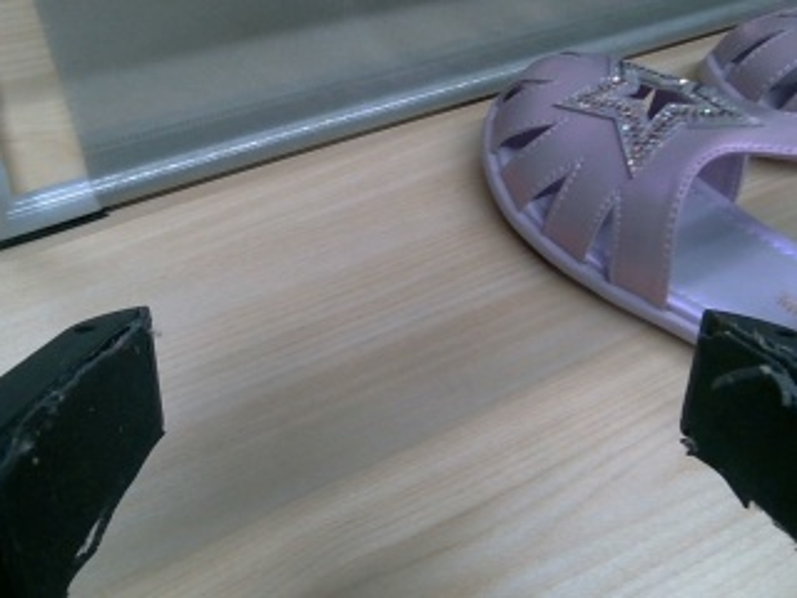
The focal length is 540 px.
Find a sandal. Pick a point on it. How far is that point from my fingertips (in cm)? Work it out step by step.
Where the fingertips would meet: at (417, 335), depth ≈ 11.4 cm
Sandal: at (618, 148), depth ≈ 15.2 cm
Ahead = object depth − fingertip depth = 15.2 − 11.4 = 3.8 cm
Right of the fingertips ≈ 6.0 cm
Down from the fingertips ≈ -5.0 cm
Distance = √(ahead² + right² + down²) = √(3.8² + 6.0² + (-5.0)²) = 8.7 cm
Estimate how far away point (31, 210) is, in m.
0.16
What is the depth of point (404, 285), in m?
0.17
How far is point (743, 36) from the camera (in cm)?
20.4
